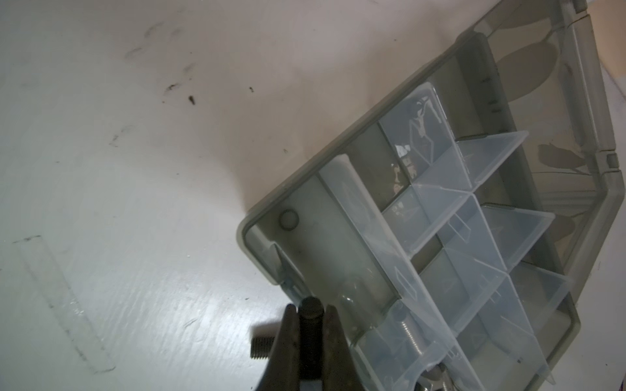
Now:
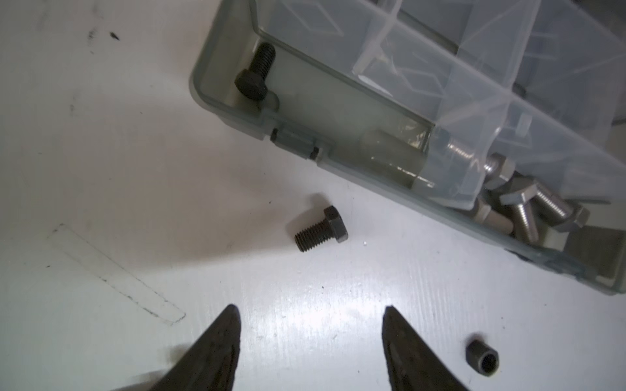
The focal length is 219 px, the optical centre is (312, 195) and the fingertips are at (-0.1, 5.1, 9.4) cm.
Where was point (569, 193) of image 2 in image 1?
out of view
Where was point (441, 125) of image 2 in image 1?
[405, 303]
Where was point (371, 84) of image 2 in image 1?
[370, 245]
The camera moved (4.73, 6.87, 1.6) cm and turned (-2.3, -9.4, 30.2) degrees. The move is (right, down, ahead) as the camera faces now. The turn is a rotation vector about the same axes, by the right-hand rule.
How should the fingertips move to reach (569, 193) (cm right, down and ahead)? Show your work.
In image 1: out of view, so can't triangulate
Depth by eye ~ 17.6 cm
Right of the camera = (x - centre x) * depth / focal length = (569 - 312) * 17.6 / 219 = 20.7 cm
Down from the camera = (y - centre y) * depth / focal length = (193 - 195) * 17.6 / 219 = -0.2 cm
From the fingertips = (right, down, depth) - fingertips = (20.7, -0.2, 17.6) - (-0.1, 5.1, 9.4) = (20.8, -5.3, 8.2) cm
Is that point where the fingertips would close? no
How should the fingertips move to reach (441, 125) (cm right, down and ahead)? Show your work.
In image 1: (405, 303)
Lens distortion: small, but non-square pixels can throw off triangulation
Depth by eye ~ 15.7 cm
Right of the camera ~ 9.3 cm
Down from the camera ~ -4.7 cm
From the fingertips = (right, down, depth) - fingertips = (9.3, -4.7, 15.7) - (-0.1, 5.1, 9.4) = (9.4, -9.8, 6.3) cm
Is that point where the fingertips would close? no
